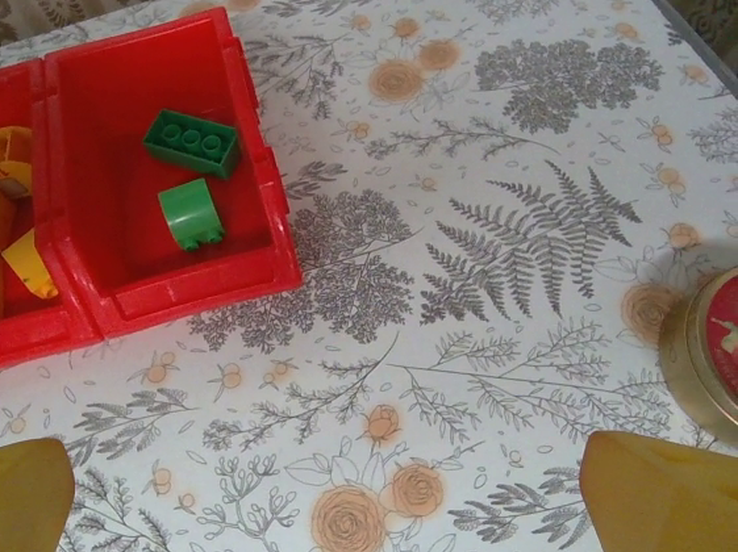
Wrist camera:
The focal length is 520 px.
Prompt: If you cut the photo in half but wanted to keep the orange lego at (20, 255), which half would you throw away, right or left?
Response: right

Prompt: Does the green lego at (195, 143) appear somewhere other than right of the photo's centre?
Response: yes

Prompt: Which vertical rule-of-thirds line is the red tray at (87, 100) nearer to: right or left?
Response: left

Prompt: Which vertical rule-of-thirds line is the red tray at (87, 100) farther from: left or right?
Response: right

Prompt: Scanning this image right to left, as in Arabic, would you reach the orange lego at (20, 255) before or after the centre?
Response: after

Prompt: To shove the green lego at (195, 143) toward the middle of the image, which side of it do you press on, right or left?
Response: left

